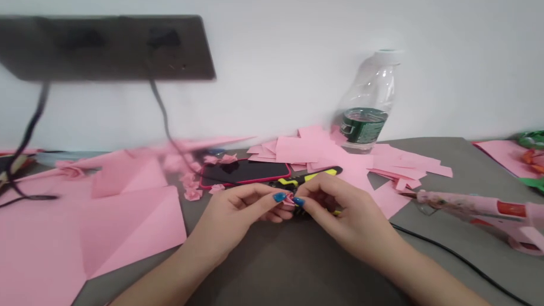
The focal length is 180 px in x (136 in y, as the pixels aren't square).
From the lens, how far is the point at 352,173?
1.030 feet

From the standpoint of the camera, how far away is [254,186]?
0.218m

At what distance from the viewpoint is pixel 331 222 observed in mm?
182

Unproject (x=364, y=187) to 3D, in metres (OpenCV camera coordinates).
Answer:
(0.145, 0.072, 0.295)

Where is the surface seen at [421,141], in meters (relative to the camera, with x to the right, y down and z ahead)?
(0.309, -0.033, 0.386)

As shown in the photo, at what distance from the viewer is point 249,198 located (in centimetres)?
22.5

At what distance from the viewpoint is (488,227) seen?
0.238 meters

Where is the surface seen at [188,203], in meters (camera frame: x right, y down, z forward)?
(-0.121, 0.098, 0.268)

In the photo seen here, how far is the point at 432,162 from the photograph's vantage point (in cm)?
32.8

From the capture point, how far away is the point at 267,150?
0.356m

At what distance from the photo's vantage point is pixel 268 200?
19.8 cm

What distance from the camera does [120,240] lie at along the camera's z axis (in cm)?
22.4

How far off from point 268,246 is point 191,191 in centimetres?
14.5

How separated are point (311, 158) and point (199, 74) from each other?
242 mm
